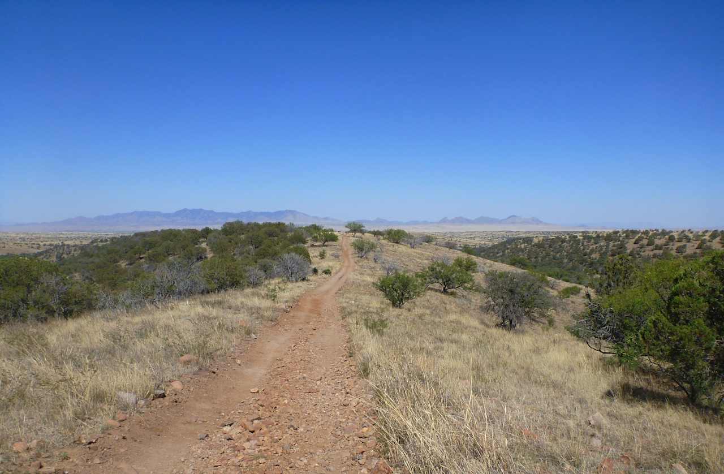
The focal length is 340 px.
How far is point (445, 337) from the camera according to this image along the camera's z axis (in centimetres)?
1127

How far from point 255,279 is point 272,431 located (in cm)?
1789

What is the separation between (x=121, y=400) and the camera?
519 centimetres

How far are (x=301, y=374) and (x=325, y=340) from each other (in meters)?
3.11

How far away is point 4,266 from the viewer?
1246cm

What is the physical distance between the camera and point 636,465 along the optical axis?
3.87 metres

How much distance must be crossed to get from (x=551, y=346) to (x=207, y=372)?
1090 centimetres

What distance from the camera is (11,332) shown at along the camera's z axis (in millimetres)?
8320

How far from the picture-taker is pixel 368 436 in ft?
15.5

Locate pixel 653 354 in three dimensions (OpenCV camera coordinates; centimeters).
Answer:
(513, 206, 606)

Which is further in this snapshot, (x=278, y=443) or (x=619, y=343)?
(x=619, y=343)

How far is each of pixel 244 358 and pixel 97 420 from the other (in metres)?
3.74

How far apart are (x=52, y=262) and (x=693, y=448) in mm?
20247

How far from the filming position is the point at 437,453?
3.53m

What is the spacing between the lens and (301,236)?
4969 centimetres

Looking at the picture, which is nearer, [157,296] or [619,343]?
[619,343]

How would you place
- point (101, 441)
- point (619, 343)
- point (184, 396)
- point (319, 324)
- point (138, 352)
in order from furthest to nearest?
point (319, 324) > point (619, 343) > point (138, 352) > point (184, 396) > point (101, 441)

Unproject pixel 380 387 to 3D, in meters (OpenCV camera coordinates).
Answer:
(0.29, 2.41, 5.50)

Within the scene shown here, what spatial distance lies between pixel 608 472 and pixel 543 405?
214 cm

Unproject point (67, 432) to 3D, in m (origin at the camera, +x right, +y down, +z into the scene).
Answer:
(-3.70, 2.45, 4.33)

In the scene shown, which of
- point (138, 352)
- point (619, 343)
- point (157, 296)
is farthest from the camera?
point (157, 296)

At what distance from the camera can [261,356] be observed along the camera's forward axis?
862cm

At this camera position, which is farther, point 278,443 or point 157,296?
point 157,296
